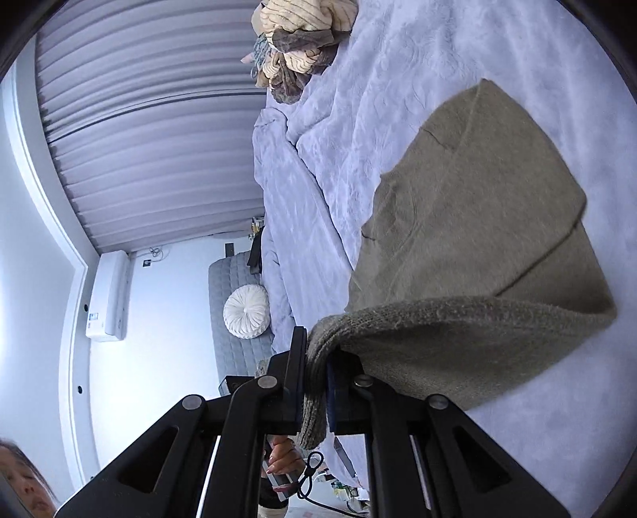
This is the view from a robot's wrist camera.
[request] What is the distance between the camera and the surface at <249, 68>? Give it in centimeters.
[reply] 110.4
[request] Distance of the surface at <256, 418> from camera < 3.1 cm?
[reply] Nope.
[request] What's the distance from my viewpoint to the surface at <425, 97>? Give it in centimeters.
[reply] 20.5
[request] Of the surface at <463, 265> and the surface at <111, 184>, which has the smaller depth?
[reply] surface at <463, 265>
